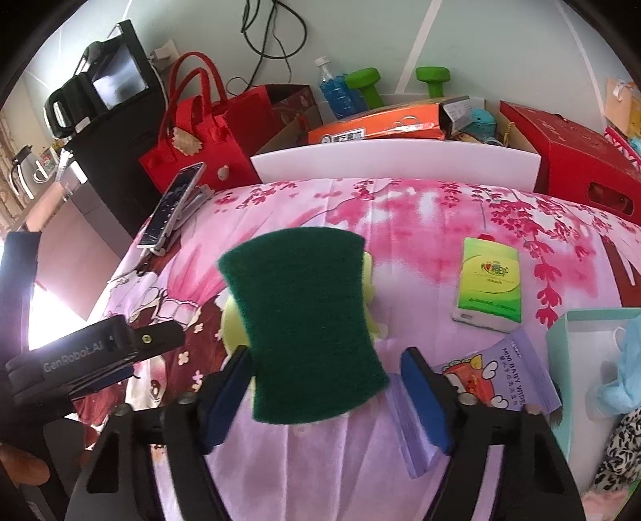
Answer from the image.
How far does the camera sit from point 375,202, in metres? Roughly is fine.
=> 0.23 metres
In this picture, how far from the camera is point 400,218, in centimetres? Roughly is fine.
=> 21 centimetres
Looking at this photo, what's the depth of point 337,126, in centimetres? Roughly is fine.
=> 32 centimetres
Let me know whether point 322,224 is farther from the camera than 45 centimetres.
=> no
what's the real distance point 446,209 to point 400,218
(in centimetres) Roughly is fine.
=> 5 centimetres
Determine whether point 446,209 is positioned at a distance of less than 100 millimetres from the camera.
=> no
